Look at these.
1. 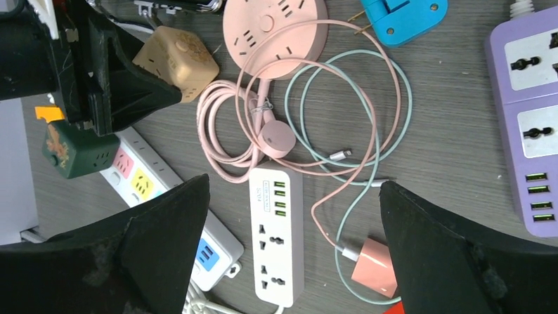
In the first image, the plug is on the left.
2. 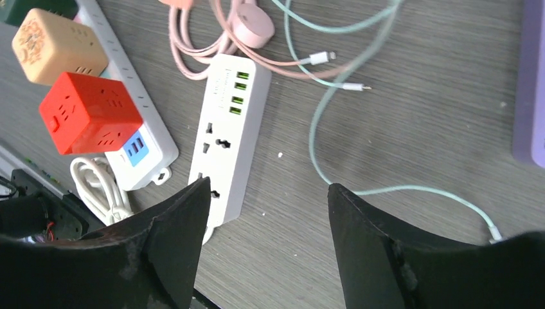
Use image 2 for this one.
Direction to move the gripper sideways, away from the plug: right.
